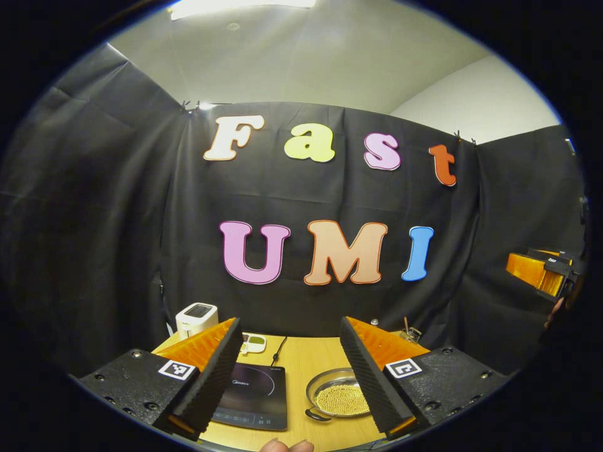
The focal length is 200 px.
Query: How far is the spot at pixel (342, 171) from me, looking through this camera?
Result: 82.2 cm.
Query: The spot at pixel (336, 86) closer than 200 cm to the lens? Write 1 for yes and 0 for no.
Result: 1
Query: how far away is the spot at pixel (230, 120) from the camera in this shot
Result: 83.4 cm.
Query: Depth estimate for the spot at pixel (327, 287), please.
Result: 80.5 cm.
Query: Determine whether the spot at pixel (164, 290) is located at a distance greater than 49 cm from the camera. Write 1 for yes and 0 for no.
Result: 1
